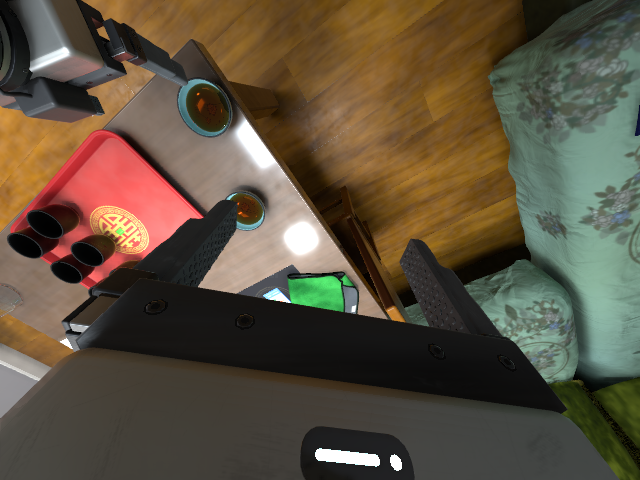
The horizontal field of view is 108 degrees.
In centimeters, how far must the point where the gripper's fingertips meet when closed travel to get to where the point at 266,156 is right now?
33.3

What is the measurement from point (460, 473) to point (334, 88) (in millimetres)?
1053

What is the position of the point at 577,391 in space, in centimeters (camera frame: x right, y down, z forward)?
(109.7, 64.5, 100.0)

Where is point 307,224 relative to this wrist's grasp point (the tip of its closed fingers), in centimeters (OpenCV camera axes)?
(-2.9, -2.9, 35.0)

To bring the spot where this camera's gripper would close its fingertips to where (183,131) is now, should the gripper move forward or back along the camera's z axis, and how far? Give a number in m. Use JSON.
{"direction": "forward", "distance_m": 0.260}

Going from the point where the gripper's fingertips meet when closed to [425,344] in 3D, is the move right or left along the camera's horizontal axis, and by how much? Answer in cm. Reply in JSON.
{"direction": "right", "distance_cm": 2.6}

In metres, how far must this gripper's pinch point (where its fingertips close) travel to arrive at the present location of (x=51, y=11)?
0.23

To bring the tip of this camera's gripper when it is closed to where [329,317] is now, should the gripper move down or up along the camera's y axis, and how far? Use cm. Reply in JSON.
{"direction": "down", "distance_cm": 2.5}

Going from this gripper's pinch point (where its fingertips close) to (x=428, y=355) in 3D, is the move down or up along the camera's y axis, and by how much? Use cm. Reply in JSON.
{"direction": "down", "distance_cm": 3.4}

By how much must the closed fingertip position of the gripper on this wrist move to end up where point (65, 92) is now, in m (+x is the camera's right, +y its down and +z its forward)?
(-0.209, -0.116, 0.038)

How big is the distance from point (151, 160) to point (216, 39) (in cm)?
67.9

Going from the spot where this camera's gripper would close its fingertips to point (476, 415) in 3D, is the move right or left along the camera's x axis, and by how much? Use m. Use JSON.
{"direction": "right", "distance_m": 0.030}

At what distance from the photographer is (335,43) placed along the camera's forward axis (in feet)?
2.71

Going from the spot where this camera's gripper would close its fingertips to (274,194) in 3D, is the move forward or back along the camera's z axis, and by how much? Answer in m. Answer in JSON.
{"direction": "forward", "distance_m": 0.317}

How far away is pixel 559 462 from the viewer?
0.04 metres

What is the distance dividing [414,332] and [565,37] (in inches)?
33.72

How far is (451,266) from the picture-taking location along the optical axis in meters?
1.31

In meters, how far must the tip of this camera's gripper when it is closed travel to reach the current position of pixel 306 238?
0.37

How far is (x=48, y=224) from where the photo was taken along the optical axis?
1.564ft

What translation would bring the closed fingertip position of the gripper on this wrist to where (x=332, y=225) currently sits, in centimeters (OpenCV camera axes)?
(4.1, -4.6, 66.4)
